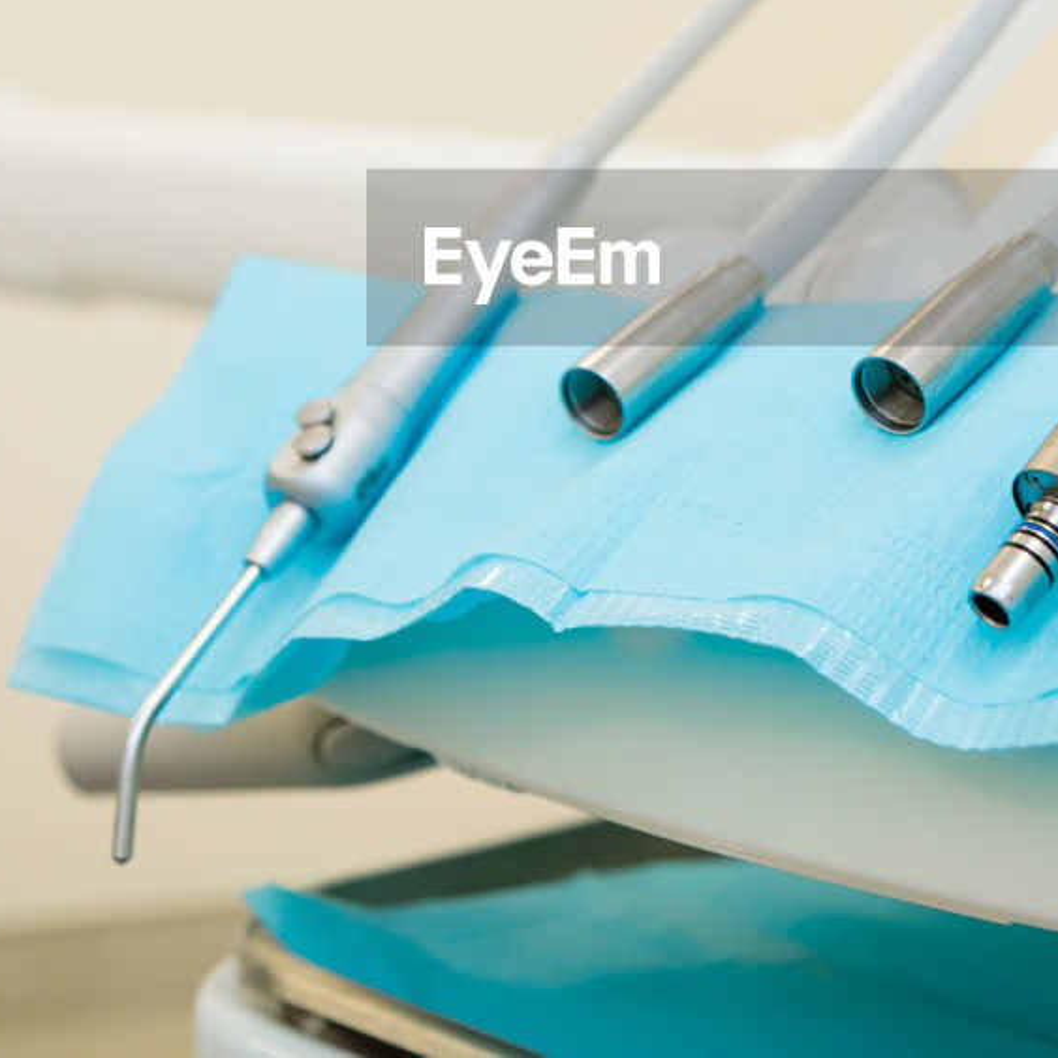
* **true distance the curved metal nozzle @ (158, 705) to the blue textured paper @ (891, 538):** 16.4 cm
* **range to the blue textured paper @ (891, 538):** 51.6 cm
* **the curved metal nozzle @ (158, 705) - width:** 0.4 cm
